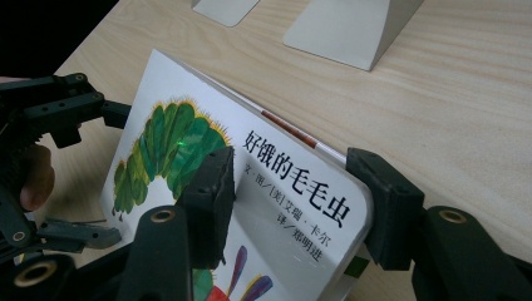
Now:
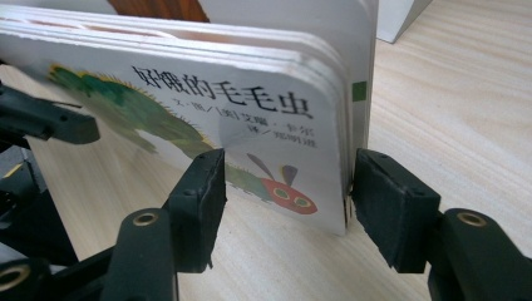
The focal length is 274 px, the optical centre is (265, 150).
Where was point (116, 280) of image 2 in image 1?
on the gripper
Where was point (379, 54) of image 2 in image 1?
[355, 85]
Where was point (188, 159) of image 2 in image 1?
hidden
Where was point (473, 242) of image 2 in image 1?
on the gripper
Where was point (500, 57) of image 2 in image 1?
[494, 78]
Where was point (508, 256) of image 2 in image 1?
on the gripper
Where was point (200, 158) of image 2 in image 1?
on the gripper
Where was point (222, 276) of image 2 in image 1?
out of view
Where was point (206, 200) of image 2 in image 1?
on the gripper
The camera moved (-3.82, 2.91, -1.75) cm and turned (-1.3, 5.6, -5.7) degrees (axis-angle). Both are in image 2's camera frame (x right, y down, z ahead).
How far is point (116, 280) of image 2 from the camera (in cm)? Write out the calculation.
Match in image 1: it moves with the camera, so can't triangulate
Depth ≈ 4.9 cm
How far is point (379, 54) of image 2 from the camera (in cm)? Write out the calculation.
Match in image 1: (355, 85)
Lens distortion: small
With the camera's turn undone = (355, 85) rotated by (1.3, -5.6, 5.7) degrees = (333, 88)
Shift in x = 333 - 379 = -46 px
Pixels from centre = 333 - 265 = 68 px
Depth = (focal length · move right - pixels from centre · move ahead) / shift = (274 · (-3.82) - 68 · (-1.75)) / (-46) = (-1046.68 - (-119)) / (-46) = -927.68 / (-46) = 20.2 cm
